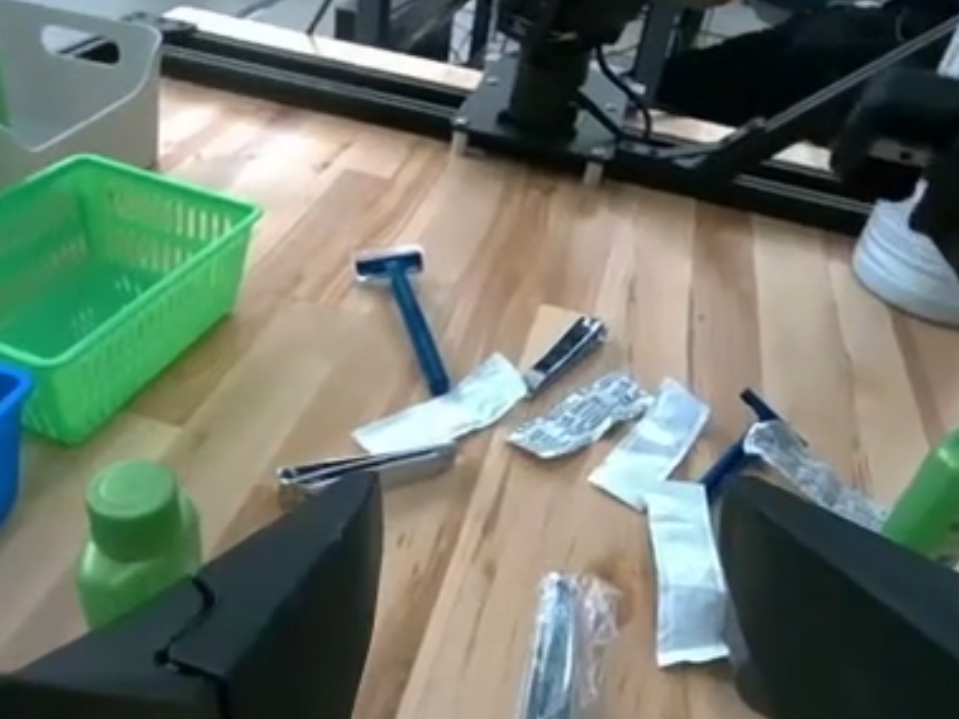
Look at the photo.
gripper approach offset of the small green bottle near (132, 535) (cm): 8
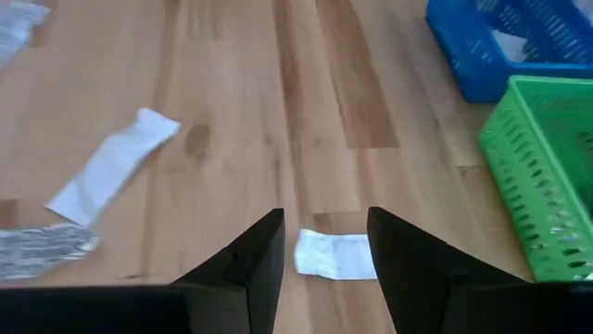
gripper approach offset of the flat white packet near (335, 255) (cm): 6
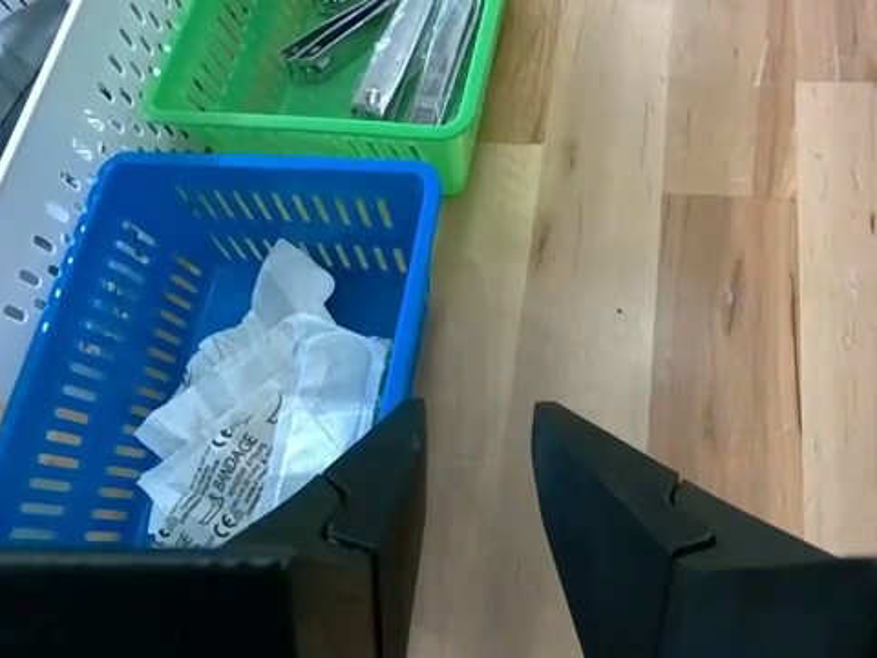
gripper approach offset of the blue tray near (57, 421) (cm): 6
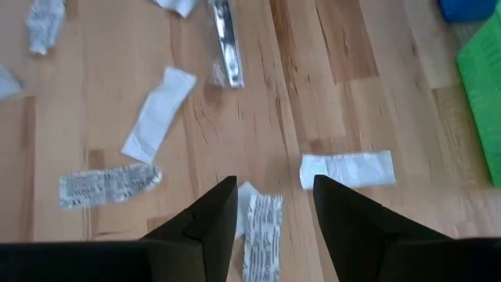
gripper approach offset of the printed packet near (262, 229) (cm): 7
